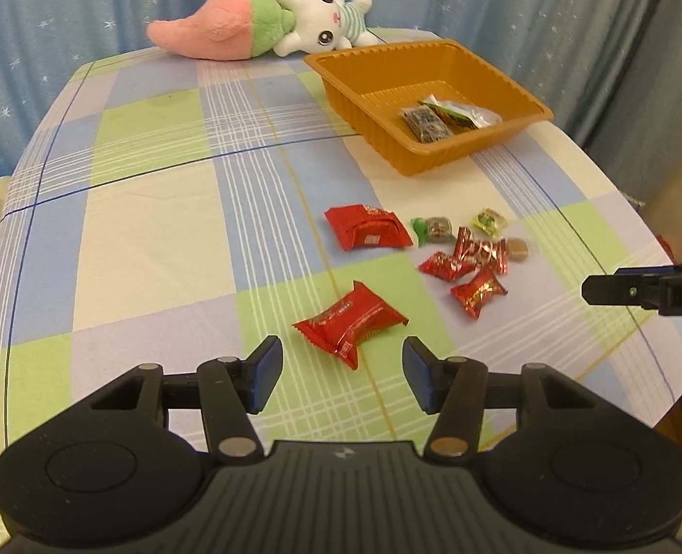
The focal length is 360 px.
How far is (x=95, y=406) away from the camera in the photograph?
0.069 metres

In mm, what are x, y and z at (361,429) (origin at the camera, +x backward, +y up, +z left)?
(-227, -102, -14)

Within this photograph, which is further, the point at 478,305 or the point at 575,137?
the point at 575,137

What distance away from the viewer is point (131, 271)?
0.898 feet

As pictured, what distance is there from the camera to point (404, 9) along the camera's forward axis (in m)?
0.677

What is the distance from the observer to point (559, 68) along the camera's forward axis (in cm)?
100.0

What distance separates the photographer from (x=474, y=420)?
0.070 metres

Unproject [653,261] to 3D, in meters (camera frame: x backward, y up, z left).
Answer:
(-0.346, 0.013, -0.413)

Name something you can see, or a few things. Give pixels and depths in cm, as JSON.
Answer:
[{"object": "plush toy", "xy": [266, 21], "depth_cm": 43.3}, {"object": "table", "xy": [160, 221], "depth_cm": 30.6}]

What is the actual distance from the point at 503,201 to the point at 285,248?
246mm

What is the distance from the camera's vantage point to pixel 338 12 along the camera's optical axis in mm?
486

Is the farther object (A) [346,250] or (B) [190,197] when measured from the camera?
(B) [190,197]

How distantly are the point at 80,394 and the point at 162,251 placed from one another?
14.3cm

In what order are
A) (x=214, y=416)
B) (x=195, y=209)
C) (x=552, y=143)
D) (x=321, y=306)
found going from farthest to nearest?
1. (x=552, y=143)
2. (x=195, y=209)
3. (x=321, y=306)
4. (x=214, y=416)

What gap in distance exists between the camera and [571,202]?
0.388 m

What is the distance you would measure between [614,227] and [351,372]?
39.4cm

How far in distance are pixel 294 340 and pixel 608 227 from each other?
1.332 feet

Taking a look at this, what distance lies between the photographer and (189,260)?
0.287m
